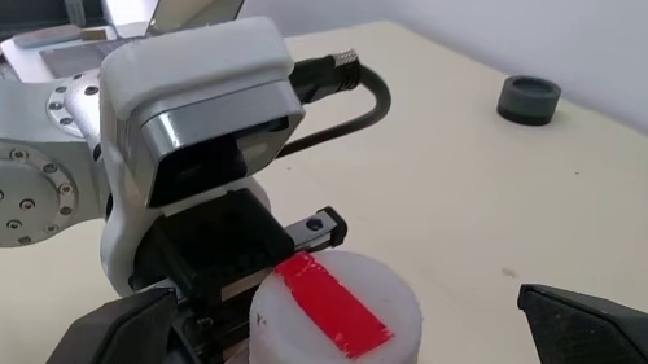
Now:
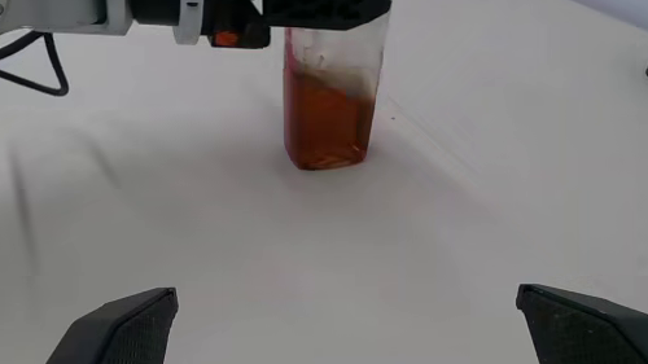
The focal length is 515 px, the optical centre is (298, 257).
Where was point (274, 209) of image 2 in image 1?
hidden
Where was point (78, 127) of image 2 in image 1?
hidden
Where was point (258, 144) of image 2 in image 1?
hidden
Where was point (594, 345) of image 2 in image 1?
on the gripper
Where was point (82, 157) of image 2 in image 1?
hidden
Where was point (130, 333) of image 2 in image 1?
on the gripper
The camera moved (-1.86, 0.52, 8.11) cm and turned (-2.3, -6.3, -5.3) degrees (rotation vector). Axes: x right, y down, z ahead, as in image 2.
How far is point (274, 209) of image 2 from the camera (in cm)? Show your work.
In image 1: hidden, so can't triangulate
Depth by eye ≈ 31.6 cm
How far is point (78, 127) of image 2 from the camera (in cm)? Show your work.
In image 1: hidden, so can't triangulate
Depth by eye ≈ 37.8 cm
